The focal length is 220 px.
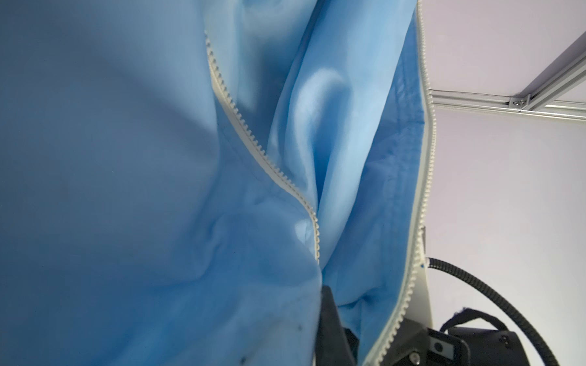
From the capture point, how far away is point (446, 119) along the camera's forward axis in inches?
24.17

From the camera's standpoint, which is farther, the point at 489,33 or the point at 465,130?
the point at 465,130

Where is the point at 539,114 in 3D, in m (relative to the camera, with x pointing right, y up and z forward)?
(0.634, 0.166, 0.526)

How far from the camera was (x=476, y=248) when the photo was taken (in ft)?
1.914

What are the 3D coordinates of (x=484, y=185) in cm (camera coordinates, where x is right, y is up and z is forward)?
(52.7, -0.5, 57.7)

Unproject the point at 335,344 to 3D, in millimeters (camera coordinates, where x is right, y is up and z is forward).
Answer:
(13, -43, 64)

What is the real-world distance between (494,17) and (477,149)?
32.7cm

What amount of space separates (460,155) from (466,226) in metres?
0.187

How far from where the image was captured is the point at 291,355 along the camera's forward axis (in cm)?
6.6

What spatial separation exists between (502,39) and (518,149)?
29.4 centimetres

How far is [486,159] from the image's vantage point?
1.889 feet

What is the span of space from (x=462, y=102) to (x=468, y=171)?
7.18 inches

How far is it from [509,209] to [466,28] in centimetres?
44.5

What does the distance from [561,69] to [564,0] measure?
0.627ft

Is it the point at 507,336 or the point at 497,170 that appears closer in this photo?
the point at 507,336

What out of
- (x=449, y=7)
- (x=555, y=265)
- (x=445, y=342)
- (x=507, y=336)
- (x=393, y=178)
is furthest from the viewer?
(x=555, y=265)

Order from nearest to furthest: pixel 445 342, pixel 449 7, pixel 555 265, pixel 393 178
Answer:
pixel 393 178 → pixel 445 342 → pixel 449 7 → pixel 555 265

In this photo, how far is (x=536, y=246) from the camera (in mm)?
532

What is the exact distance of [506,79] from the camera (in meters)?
0.502

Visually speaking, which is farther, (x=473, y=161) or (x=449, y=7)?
(x=473, y=161)

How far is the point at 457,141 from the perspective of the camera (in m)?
0.603

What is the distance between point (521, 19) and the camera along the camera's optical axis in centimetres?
35.5

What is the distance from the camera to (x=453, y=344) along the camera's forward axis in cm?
14.2
